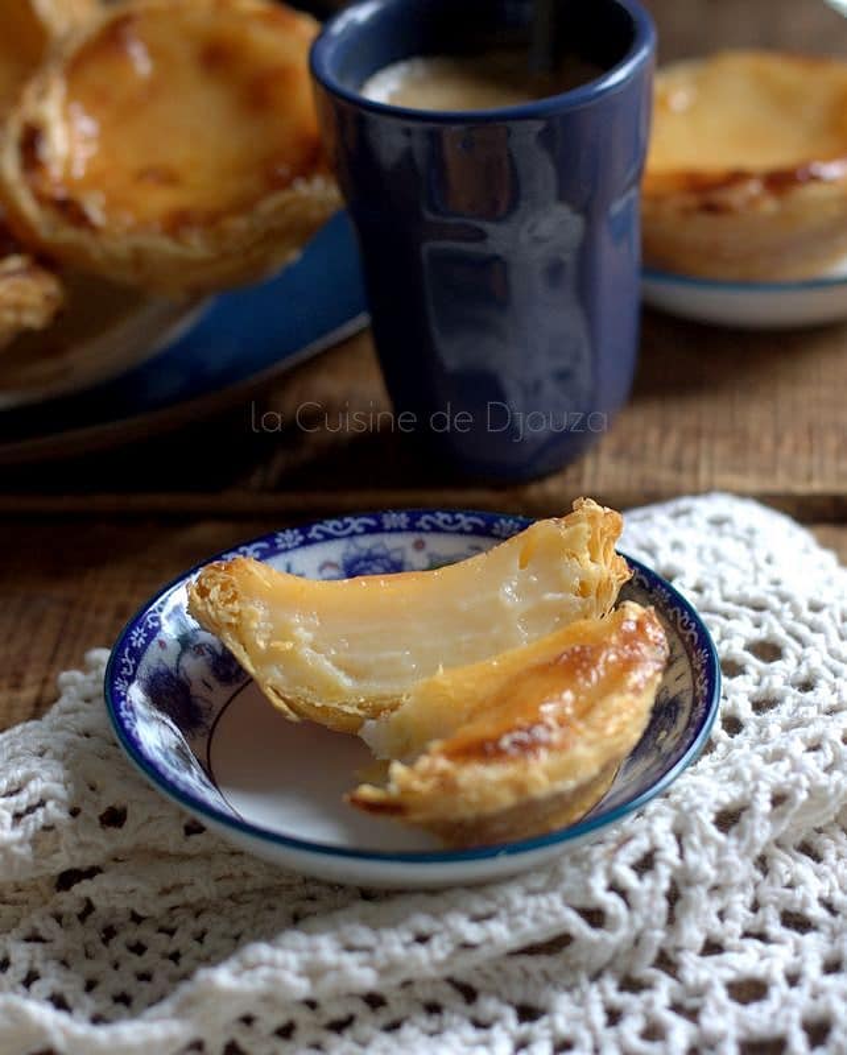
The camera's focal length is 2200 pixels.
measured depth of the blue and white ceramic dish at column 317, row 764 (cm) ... 39.4
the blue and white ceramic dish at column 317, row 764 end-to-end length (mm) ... 108
